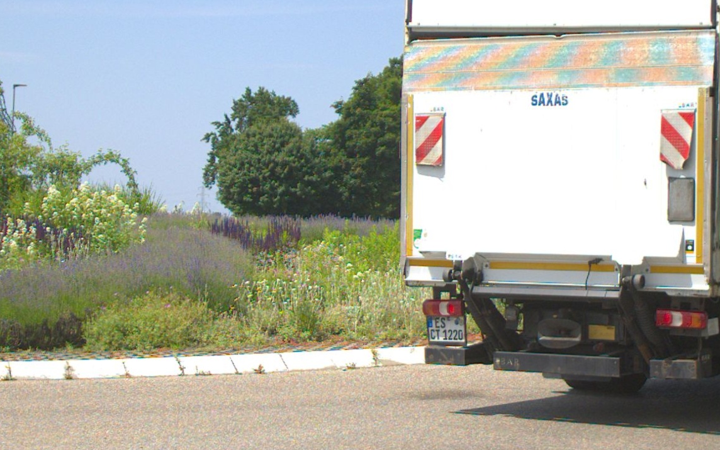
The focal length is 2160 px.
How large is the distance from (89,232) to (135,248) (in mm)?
1126

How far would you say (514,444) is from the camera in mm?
14701

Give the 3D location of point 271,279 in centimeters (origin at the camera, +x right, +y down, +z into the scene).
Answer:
(-95, 58, 2316)

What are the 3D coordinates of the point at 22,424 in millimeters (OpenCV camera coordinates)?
(-2431, 1431, 15494)

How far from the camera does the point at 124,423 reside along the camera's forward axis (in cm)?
1558

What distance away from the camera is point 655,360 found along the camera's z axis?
51.0ft

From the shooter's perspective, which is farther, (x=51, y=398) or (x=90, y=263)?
(x=90, y=263)

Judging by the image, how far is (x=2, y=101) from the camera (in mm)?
28571

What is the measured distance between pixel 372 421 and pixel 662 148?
3071 millimetres

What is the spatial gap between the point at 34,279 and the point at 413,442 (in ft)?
22.3

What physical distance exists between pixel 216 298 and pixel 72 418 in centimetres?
558

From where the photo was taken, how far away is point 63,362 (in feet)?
62.1

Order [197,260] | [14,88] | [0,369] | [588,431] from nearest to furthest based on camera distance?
[588,431] < [0,369] < [197,260] < [14,88]

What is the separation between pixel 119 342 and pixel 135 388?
2012 mm

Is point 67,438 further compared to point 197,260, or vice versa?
point 197,260

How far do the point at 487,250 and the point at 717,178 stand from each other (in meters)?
1.88

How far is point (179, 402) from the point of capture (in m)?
17.1

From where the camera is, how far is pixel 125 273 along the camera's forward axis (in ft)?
70.3

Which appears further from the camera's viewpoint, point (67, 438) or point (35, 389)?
point (35, 389)

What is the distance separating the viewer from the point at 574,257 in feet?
50.3

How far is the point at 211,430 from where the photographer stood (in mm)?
15284

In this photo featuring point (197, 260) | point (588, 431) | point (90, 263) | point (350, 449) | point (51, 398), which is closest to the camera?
point (350, 449)

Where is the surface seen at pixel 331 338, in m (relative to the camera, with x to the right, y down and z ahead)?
(-0.27, 1.11, 21.20)
